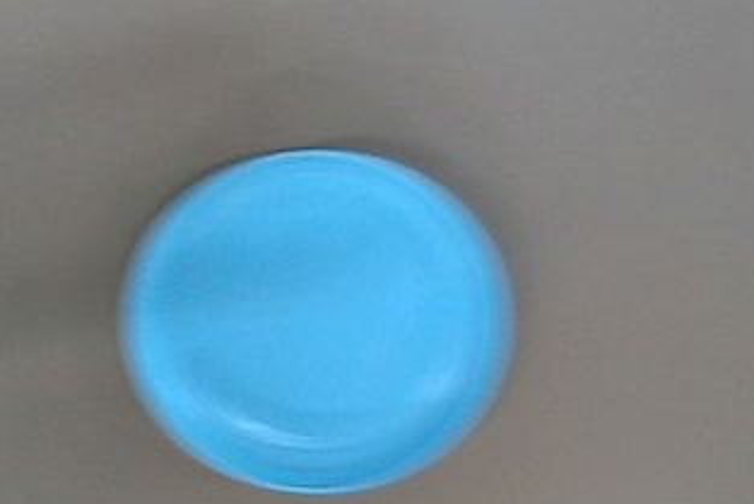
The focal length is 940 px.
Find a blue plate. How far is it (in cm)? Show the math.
Location: (316, 307)
Edge pixels: (121, 321), (509, 321)
Apparent span = 509 - 121 = 388 px
Physical span ~ 20.5 cm
Depth = focal length * physical span / apparent span = 940 * 20.5 / 388 = 49.7 cm
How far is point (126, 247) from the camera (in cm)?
50.8
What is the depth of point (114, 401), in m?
0.536
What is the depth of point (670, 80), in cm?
48.2
